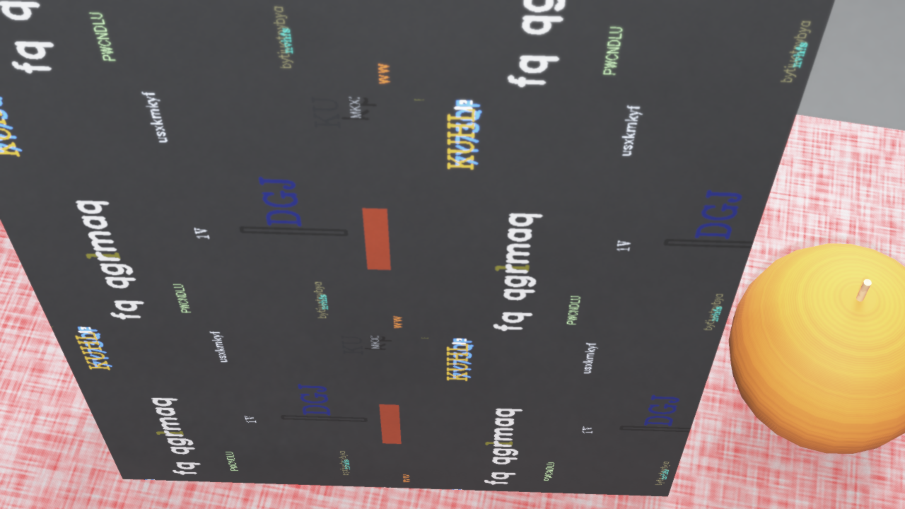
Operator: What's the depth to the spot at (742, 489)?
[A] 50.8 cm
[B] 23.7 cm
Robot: [A] 50.8 cm
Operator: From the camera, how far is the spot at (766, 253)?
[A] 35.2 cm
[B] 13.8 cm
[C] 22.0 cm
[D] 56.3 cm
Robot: [D] 56.3 cm
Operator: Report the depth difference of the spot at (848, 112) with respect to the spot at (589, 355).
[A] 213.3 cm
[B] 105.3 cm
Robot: [B] 105.3 cm
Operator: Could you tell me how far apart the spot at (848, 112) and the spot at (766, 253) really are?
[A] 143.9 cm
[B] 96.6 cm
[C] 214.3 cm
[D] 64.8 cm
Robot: [B] 96.6 cm
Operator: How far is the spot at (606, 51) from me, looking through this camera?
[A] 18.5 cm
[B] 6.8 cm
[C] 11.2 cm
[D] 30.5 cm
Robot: [D] 30.5 cm
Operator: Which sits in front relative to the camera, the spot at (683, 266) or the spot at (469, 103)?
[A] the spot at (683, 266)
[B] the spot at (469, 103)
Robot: [B] the spot at (469, 103)
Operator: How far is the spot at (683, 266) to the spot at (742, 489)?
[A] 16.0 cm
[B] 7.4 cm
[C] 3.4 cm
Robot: [A] 16.0 cm
